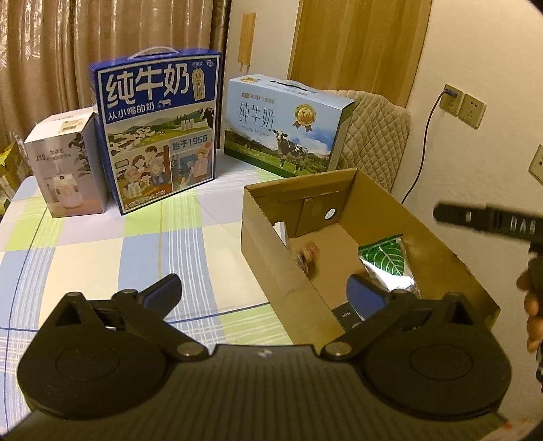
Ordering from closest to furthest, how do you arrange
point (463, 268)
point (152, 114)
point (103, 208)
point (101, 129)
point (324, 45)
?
point (463, 268)
point (101, 129)
point (152, 114)
point (103, 208)
point (324, 45)

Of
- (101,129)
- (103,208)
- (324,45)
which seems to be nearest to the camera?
(101,129)

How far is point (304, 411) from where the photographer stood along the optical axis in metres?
0.040

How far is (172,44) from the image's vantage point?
1.019 meters

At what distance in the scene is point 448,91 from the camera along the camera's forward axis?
576mm

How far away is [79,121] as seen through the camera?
32.5cm

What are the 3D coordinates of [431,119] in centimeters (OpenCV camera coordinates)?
(57.4, -32.9, 69.0)

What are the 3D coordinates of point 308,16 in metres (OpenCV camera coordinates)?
(0.109, -0.498, 0.484)

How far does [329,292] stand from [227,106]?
18.12 inches

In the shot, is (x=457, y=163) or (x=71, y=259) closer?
(x=71, y=259)

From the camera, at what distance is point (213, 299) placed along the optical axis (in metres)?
0.339

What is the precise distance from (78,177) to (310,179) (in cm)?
40.0

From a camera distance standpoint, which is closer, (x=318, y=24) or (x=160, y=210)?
(x=160, y=210)

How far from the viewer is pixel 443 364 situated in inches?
1.74

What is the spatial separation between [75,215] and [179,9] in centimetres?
115.2

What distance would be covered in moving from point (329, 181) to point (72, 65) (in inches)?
54.06

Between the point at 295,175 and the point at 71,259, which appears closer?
the point at 71,259

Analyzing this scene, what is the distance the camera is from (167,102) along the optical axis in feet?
1.210

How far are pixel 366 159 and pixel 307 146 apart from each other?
0.362 meters

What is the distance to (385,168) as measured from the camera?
0.835 meters

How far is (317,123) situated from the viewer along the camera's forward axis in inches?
18.78

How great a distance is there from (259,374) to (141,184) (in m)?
0.447

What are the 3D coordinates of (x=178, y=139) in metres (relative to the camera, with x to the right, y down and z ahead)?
(-0.158, -0.137, 0.429)
